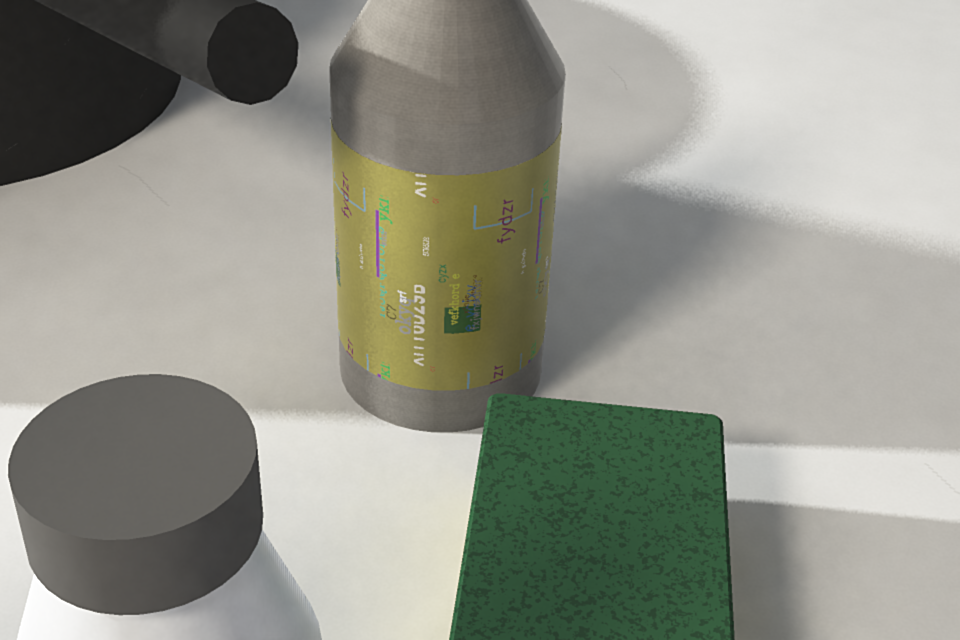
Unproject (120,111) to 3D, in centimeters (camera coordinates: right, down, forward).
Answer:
(-12.8, -7.4, 47.4)

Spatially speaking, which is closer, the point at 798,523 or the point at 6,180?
the point at 798,523

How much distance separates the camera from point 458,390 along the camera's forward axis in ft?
1.164

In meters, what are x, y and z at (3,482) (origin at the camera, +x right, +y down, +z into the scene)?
(-0.122, 0.042, 0.342)

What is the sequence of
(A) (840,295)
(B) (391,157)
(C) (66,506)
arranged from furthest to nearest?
(A) (840,295) → (B) (391,157) → (C) (66,506)

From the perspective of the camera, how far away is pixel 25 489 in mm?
159

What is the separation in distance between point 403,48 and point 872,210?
221 mm

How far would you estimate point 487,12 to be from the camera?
306 mm

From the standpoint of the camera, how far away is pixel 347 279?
0.350 metres

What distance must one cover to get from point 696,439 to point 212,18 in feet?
0.476

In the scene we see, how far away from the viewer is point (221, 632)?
0.169 meters

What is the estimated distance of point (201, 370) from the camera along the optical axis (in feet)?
1.249

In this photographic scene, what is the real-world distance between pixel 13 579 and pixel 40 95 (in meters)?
0.191

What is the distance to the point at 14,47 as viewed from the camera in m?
0.430

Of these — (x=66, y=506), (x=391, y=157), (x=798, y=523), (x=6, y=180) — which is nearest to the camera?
(x=66, y=506)

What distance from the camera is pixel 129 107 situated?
1.567ft

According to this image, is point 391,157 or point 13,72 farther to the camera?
point 13,72

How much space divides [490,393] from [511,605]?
9.5 cm

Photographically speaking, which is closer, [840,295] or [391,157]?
[391,157]

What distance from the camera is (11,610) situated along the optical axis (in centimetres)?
30.9

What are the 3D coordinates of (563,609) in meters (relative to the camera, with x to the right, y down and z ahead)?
(0.017, 0.059, 0.272)

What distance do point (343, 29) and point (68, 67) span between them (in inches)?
5.78
